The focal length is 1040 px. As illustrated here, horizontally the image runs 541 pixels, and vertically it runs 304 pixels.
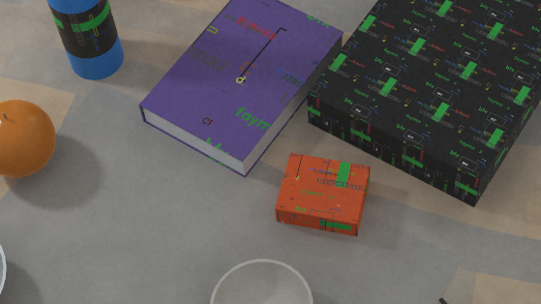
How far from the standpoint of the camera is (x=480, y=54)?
107.5 cm

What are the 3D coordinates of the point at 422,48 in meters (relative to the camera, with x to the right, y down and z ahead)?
(0.159, -0.108, 1.083)

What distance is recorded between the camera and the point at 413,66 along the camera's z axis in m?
1.072

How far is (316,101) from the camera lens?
106.2 cm

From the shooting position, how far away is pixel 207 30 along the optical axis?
114.1 centimetres

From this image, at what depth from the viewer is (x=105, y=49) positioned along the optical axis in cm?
112.0

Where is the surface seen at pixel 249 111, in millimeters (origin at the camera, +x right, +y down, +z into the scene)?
(-22, -42, 1081)

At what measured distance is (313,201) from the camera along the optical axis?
1.025 metres

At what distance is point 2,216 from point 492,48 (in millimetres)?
536

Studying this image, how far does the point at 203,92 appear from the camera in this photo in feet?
3.600

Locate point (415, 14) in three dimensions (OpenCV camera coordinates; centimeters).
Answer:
(15.6, -14.8, 110.8)

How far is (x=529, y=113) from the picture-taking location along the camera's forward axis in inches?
42.60

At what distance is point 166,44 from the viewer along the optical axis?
1.177 m
